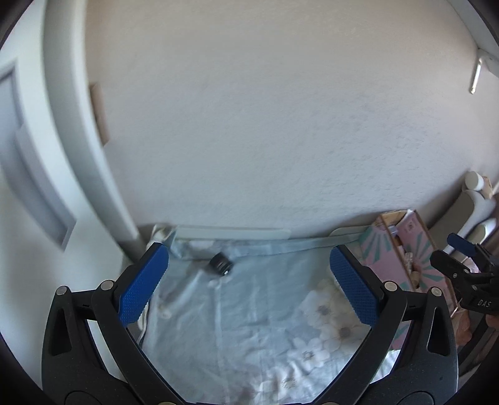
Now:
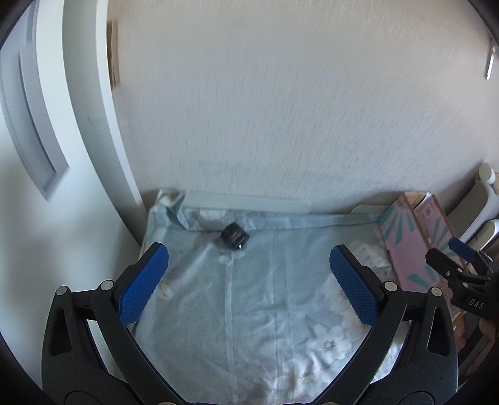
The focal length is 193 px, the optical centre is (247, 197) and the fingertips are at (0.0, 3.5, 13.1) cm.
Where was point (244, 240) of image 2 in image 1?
[229, 267]
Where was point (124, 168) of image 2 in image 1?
[120, 208]
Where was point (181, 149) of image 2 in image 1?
[169, 193]
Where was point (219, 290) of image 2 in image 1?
[210, 310]
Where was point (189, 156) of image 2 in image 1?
[177, 197]
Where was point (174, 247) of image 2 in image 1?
[170, 274]
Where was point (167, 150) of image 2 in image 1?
[158, 194]
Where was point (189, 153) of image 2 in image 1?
[177, 195]
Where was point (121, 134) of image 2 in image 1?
[115, 181]
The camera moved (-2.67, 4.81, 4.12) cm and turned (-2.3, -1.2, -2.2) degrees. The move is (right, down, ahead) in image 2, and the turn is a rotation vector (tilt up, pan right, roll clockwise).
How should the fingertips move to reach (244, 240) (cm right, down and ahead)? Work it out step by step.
Same point in image 1: (229, 267)
Lens distortion: too large to triangulate
Estimated depth ≈ 34.4 cm
Right of the camera = (x - centre x) · depth / focal length = (244 - 247) · 34.4 / 193 = -0.5 cm
Down from the camera = (y - centre y) · depth / focal length = (240 - 197) · 34.4 / 193 = 7.7 cm
From the fingertips = (right, down, depth) - fingertips = (-0.5, 7.7, 34.4) - (0.0, 3.5, 13.1) = (-0.5, 4.2, 21.3) cm
Between the fingers? no
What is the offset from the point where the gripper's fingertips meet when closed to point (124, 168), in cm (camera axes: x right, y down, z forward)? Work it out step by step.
Same point in image 1: (120, 208)
Lens distortion: too large to triangulate
Estimated depth ≈ 27.0 cm
Right of the camera ≈ -20.3 cm
Down from the camera ≈ -4.8 cm
From the fingertips = (right, down, depth) - fingertips = (-20.3, -4.8, 27.0) - (0.0, 3.5, 13.1) = (-20.3, -8.3, 13.9) cm
Between the fingers? no
